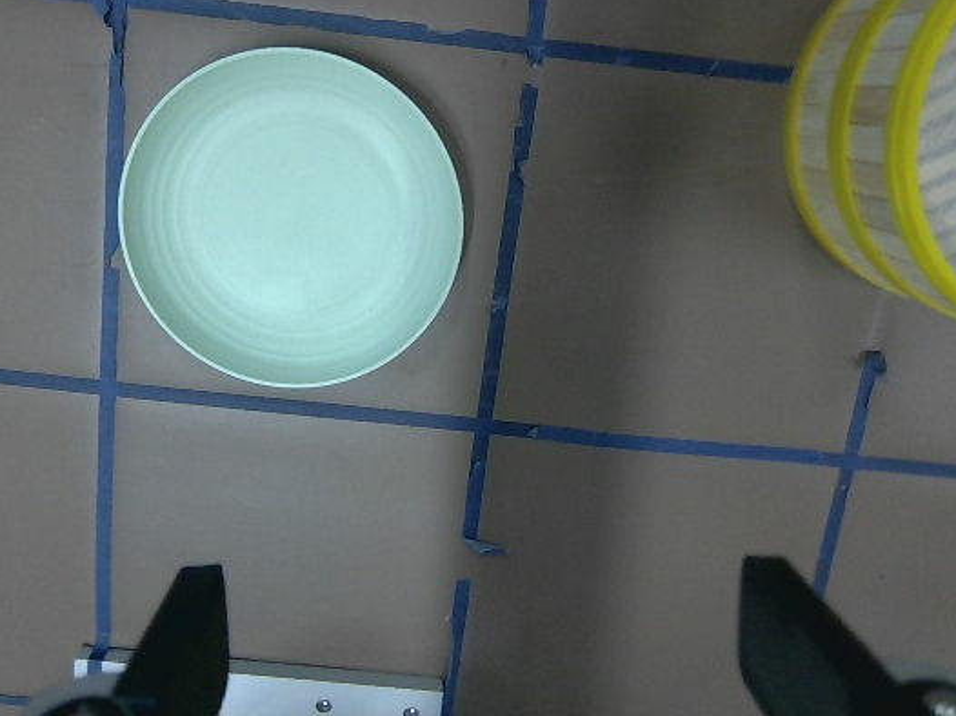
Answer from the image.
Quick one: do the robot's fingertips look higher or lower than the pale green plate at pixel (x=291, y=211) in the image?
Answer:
lower
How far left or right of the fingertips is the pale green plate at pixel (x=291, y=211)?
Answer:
3.5 inches to the left
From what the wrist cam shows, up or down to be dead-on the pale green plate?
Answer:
up
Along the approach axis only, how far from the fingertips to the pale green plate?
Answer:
approx. 14.2 inches
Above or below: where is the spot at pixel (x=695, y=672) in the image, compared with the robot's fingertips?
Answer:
below
